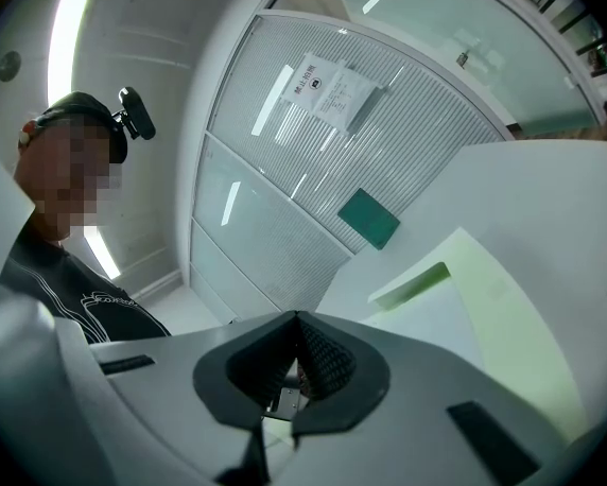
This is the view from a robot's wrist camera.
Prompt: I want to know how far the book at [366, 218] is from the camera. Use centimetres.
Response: Approximately 64.8 cm.

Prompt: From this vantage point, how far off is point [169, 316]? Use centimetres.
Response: Maybe 237.5 cm.

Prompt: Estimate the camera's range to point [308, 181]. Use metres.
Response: About 0.896 m from the camera.

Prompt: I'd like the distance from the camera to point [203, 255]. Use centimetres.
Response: Roughly 189.1 cm.

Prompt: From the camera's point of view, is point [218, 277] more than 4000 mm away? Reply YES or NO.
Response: NO.

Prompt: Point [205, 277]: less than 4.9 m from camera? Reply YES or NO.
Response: YES.

